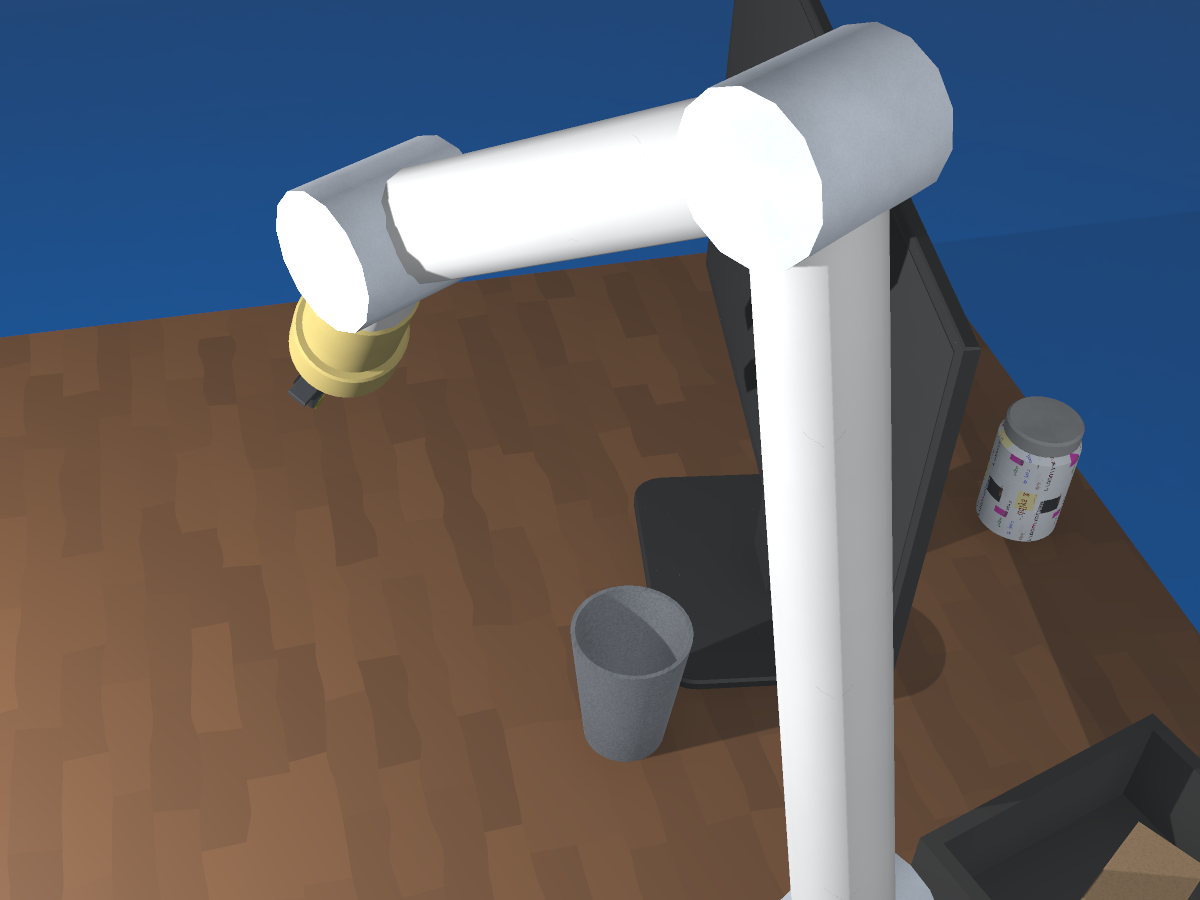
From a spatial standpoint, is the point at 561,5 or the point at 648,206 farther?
the point at 561,5

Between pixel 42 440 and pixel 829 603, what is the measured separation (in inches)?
33.63

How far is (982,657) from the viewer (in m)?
1.107

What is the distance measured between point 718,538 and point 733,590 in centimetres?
5.7

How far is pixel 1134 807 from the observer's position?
1.009 m

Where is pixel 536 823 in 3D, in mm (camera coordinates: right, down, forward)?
(-43, 251, 983)

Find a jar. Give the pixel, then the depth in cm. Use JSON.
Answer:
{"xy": [1030, 468], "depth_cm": 114.2}

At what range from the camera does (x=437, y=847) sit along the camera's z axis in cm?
96.7

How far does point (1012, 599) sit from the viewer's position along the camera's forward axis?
3.782ft

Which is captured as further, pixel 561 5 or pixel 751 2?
pixel 561 5

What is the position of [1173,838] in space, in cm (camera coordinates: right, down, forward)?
(38.5, 26.1, 98.5)

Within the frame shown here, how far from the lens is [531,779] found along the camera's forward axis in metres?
1.009

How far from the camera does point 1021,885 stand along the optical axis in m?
0.960

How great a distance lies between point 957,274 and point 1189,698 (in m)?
2.038

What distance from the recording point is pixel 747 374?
3.699ft

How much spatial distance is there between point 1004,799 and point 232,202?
2.539 meters

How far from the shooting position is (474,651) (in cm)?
109.2

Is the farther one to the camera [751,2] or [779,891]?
[751,2]
